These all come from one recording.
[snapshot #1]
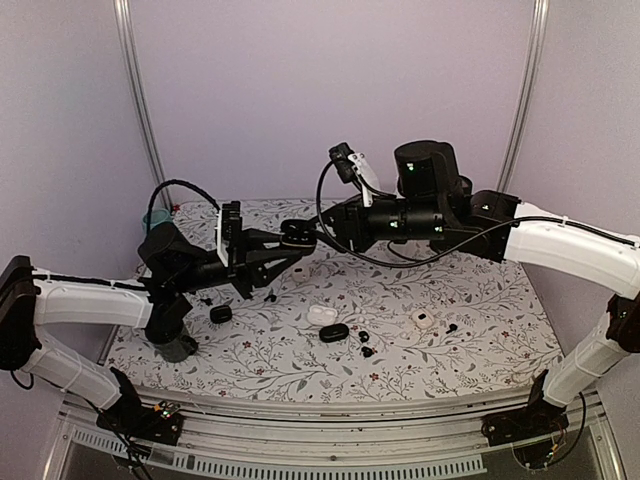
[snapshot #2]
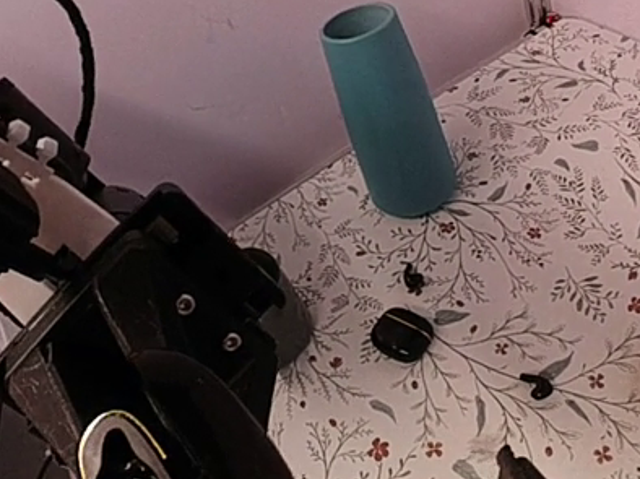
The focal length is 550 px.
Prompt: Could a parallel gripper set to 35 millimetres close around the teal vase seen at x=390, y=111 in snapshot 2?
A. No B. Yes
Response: A. No

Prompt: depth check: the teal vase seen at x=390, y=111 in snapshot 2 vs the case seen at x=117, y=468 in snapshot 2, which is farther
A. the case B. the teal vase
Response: B. the teal vase

